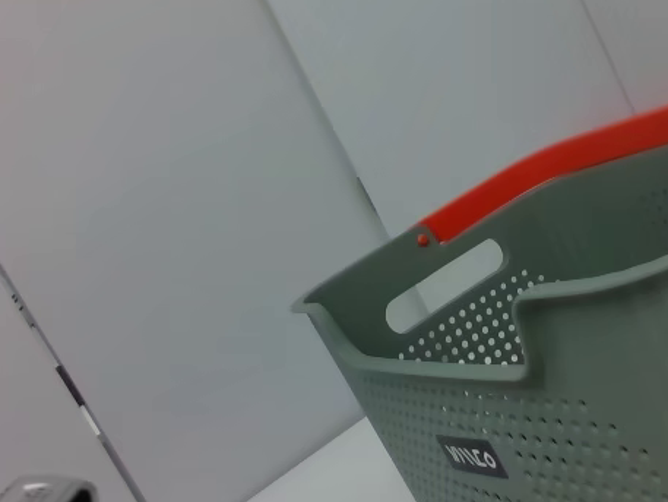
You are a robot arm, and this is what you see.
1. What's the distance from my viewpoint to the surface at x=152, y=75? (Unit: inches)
35.7
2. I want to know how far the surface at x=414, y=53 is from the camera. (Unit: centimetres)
78.7
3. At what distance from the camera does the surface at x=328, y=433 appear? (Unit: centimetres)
94.3
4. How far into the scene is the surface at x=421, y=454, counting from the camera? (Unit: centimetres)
51.8
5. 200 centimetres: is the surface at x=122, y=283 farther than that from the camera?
no
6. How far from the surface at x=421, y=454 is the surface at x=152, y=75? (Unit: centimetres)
54.3
